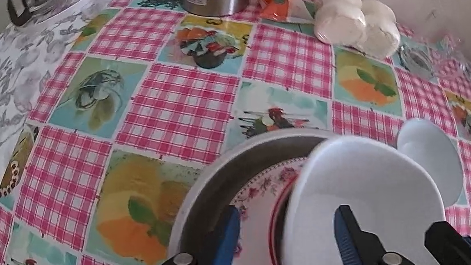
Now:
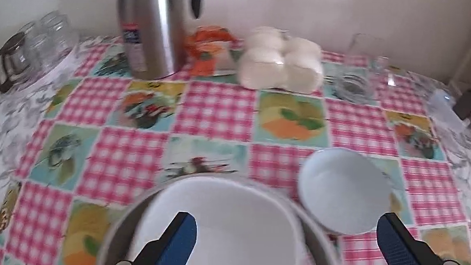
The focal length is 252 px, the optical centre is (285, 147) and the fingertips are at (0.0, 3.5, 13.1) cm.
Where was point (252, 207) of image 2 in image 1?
[403, 173]
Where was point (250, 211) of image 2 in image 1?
[400, 181]
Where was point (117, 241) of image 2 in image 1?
[196, 208]
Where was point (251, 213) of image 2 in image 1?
[400, 182]
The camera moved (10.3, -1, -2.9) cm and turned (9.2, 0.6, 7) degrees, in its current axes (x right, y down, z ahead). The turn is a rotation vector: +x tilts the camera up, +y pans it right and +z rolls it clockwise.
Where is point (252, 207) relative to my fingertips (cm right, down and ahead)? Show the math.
In image 1: (403, 173)
Lens distortion: large, but it has little effect on this depth
Without the rotation = (403, 173) rotated by (-9.2, -0.6, -7) degrees = (408, 200)
Shift in x = 408 - 252 = 156 px
Pixels from centre = 408 - 285 = 123 px
Depth = (focal length * move right - pixels from centre * move ahead) / shift = (252 * 10.3 - 123 * (-2.9)) / 156 = (2595.6 - (-356.7)) / 156 = 2952.3 / 156 = 18.9 cm
Right of the camera = (x - centre x) * depth / focal length = (252 - 285) * 18.9 / 252 = -2.5 cm
Down from the camera = (y - centre y) * depth / focal length = (207 - 147) * 18.9 / 252 = 4.5 cm
From the fingertips = (right, down, depth) - fingertips = (-2.5, 4.5, 18.9) - (0.0, 3.5, 13.1) = (-2.5, 1.0, 5.8) cm
Between the fingers? no
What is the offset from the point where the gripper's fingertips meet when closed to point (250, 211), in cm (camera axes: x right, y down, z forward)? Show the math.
In image 1: (400, 181)
Lens distortion: large, but it has little effect on this depth
Without the rotation = (400, 181) rotated by (-9.2, -0.6, -7) degrees = (406, 208)
Shift in x = 406 - 250 = 156 px
Pixels from centre = 406 - 285 = 121 px
Depth = (focal length * move right - pixels from centre * move ahead) / shift = (252 * 10.3 - 121 * (-2.9)) / 156 = (2595.6 - (-350.9)) / 156 = 2946.5 / 156 = 18.9 cm
Right of the camera = (x - centre x) * depth / focal length = (250 - 285) * 18.9 / 252 = -2.6 cm
Down from the camera = (y - centre y) * depth / focal length = (211 - 147) * 18.9 / 252 = 4.8 cm
From the fingertips = (right, down, depth) - fingertips = (-2.6, 4.8, 18.9) - (0.0, 3.5, 13.1) = (-2.6, 1.3, 5.8) cm
Between the fingers? no
